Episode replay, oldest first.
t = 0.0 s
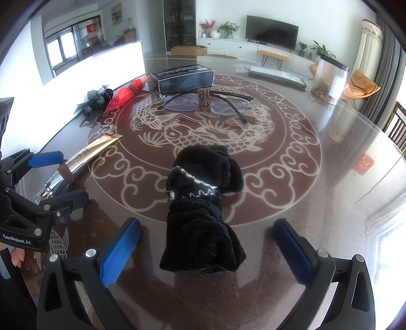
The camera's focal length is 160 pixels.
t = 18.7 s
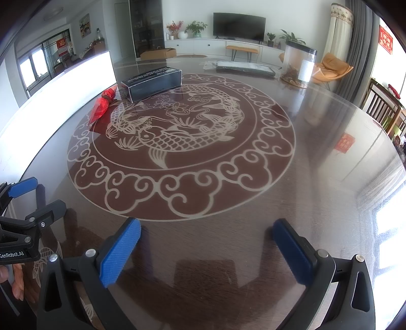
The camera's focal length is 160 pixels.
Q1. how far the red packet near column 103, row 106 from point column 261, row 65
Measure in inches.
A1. 16.7

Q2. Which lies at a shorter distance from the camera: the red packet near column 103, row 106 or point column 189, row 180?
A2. point column 189, row 180

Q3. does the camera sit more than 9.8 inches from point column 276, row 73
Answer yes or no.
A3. Yes.

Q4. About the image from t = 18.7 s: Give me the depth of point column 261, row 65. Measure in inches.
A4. 14.0

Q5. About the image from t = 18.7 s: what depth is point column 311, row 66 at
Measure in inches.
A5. 10.0

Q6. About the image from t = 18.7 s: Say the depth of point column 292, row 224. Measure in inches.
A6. 4.5

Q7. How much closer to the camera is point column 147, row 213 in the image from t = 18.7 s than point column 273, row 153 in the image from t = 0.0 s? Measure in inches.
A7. 1.6

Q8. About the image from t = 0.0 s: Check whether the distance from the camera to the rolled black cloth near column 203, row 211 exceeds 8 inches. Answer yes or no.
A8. No.

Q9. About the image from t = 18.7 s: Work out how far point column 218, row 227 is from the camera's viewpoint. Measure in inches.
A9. 4.5

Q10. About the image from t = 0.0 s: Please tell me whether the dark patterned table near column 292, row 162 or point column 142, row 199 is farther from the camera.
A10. dark patterned table near column 292, row 162

